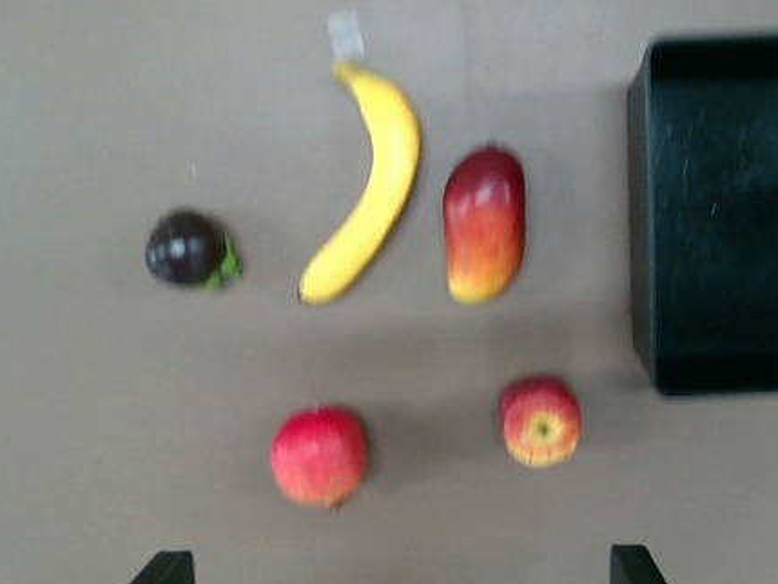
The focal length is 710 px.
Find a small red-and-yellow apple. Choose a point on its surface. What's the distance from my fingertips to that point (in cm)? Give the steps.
Where the fingertips would meet: at (407, 563), depth ≈ 16.4 cm
Small red-and-yellow apple: at (541, 408), depth ≈ 54.0 cm
Ahead = object depth - fingertip depth = 54.0 - 16.4 = 37.6 cm
Right of the fingertips ≈ 7.9 cm
Down from the fingertips ≈ 2.3 cm
Distance = √(ahead² + right² + down²) = √(37.6² + 7.9² + 2.3²) = 38.5 cm
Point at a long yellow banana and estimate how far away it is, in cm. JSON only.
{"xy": [343, 258], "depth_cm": 54.9}
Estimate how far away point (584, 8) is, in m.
0.540
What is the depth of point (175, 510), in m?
0.633
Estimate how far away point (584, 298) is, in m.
0.585
